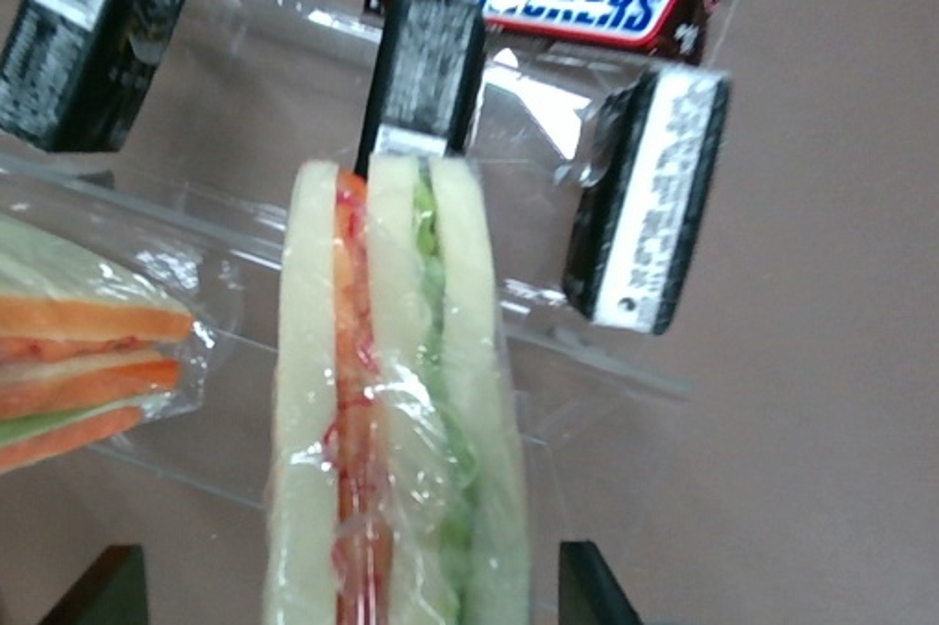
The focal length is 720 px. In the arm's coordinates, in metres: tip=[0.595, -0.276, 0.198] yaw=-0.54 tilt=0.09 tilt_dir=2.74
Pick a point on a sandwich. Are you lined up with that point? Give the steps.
Sandwich: pixel (396, 492)
Spot straight below the gripper: (358, 550)
Error right in the image ≈ 0.010 m
Error up in the image ≈ 0.021 m
Image right, in the arm's axes = (cos(yaw), sin(yaw)) = (cos(-0.54), sin(-0.54)) = (0.858, -0.514)
Image up, in the arm's axes = (-sin(yaw), cos(yaw)) = (0.514, 0.858)
Move = error right × image right + error up × image up = 0.010 × (0.858, -0.514) + 0.021 × (0.514, 0.858) = (0.019, 0.013) m
Target = tip + move = (0.595, -0.276) + (0.019, 0.013) = (0.614, -0.263) m
Distance to move = √(0.019² + 0.013²) = 0.023 m
Lined up (within 0.02 m)? 0.023 ≥ 0.02, so no
